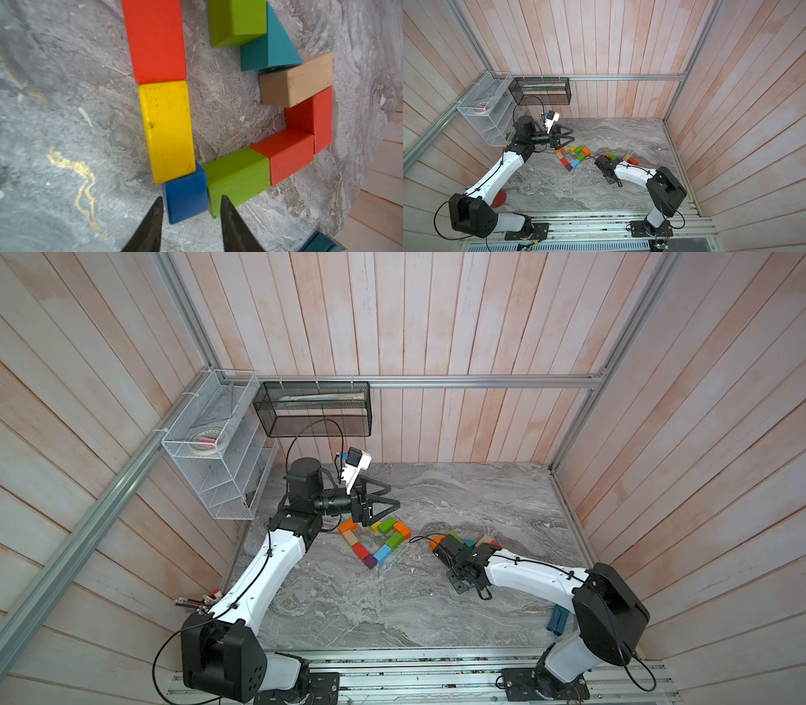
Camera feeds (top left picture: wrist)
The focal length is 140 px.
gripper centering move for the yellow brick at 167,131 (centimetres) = 1.7 left, 4.5 up
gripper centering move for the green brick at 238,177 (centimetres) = 3.5 right, 0.1 up
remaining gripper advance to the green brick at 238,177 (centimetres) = 2.2
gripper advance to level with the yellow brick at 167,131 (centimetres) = 1.4
